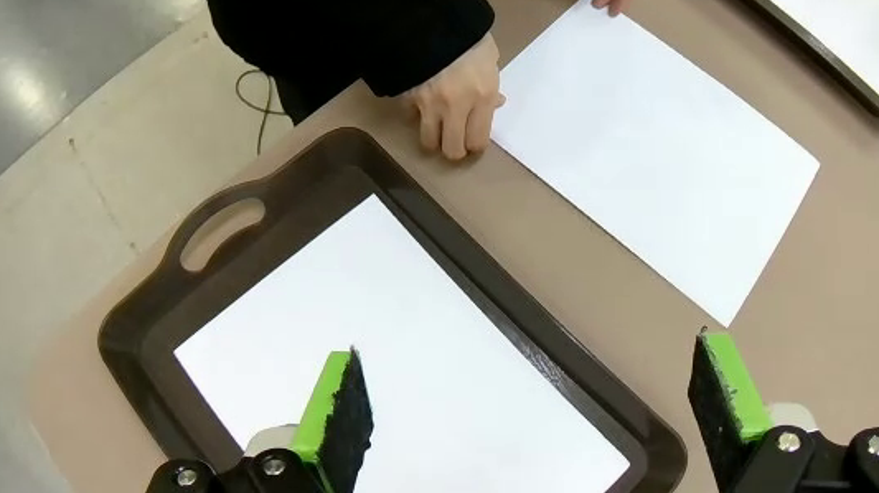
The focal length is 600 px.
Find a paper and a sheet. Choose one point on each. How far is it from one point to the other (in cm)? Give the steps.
Paper: pixel (683, 172), depth: about 52.7 cm
Sheet: pixel (485, 460), depth: about 40.4 cm
Offset in the image plane: about 27.8 cm
Depth offset = 52.7 - 40.4 = 12.3 cm
Straight-line distance = sqrt(offset in the image plane^2 + depth offset^2) = sqrt(27.8^2 + 12.3^2) = 30.4 cm
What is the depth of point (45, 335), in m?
1.195
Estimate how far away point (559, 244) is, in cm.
48.7
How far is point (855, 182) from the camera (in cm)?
54.3
